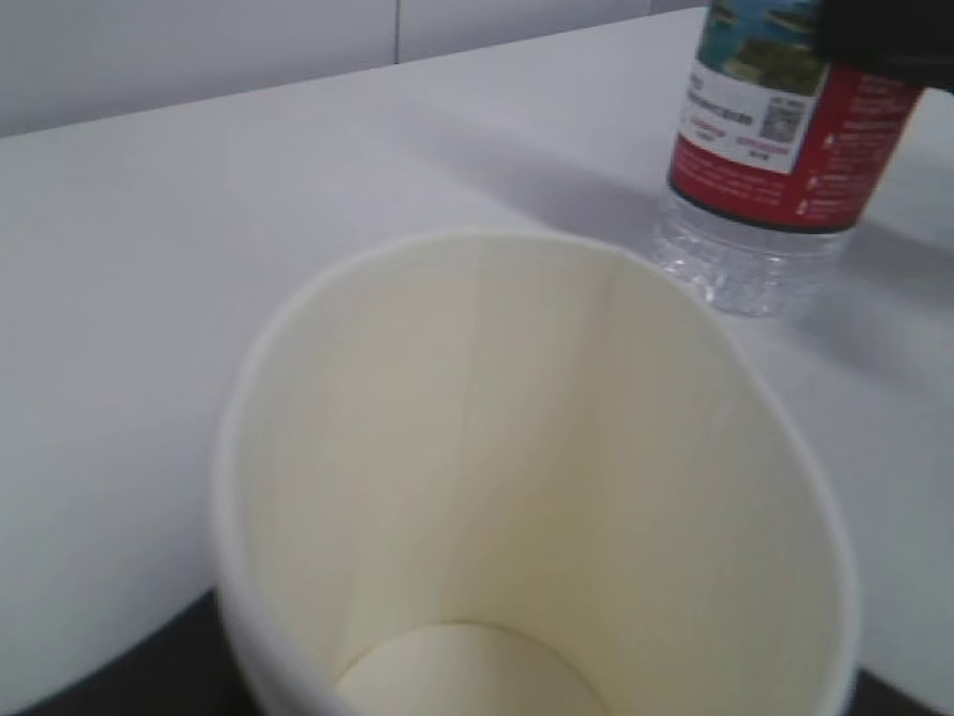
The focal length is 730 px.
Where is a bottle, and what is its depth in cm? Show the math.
Position in the image: (786, 140)
Endpoints: (681, 112), (867, 202)
Span in pixels = sqrt((867 - 681)**2 + (202 - 112)**2) = 207 px
Real span ~ 6.8 cm
Depth = focal length * real span / span in pixels = 730 * 6.8 / 207 = 24.0 cm
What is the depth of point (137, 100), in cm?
36.3
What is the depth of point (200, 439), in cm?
18.8
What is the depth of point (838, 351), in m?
0.251
